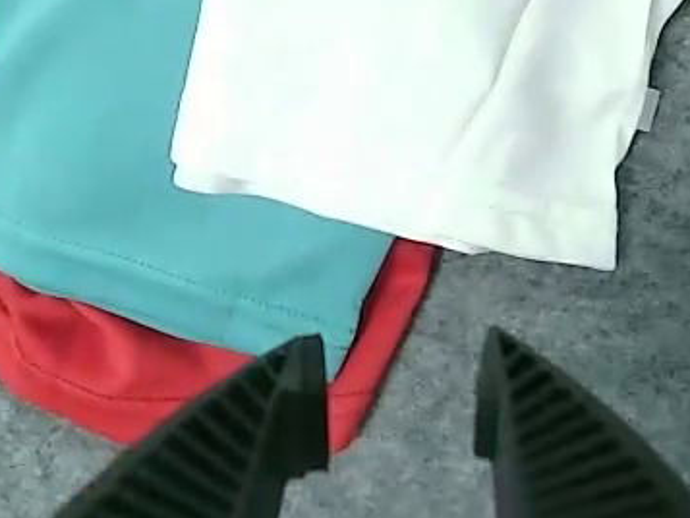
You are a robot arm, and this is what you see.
the teal shirt @ (x=89, y=74) range from camera:
9 inches
distance camera to the white shirt @ (x=468, y=16):
9 inches
the spot at (x=671, y=35) distance to camera:
11 inches
the red shirt @ (x=103, y=356) depth:
11 inches
camera-to-spot at (x=350, y=406) distance:
11 inches
est. distance the spot at (x=671, y=35) to the spot at (x=607, y=346):
4 inches
